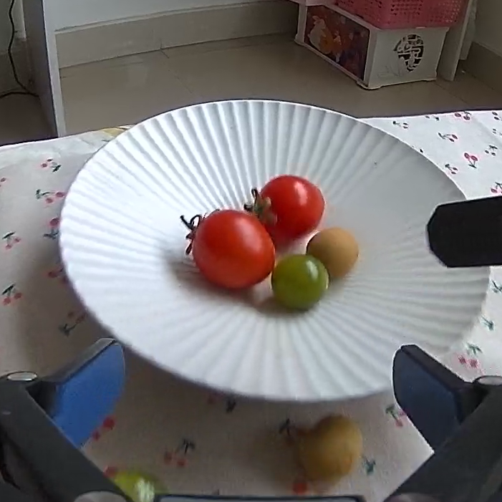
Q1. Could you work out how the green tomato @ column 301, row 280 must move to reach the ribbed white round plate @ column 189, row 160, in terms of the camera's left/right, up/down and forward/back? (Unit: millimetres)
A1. Left by 60 millimeters, then up by 63 millimeters, then forward by 62 millimeters.

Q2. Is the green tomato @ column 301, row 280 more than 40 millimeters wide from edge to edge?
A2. Nope.

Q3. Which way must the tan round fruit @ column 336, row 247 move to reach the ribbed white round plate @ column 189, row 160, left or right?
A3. Left.

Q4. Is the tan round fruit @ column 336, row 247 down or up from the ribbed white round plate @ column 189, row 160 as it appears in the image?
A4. Down.

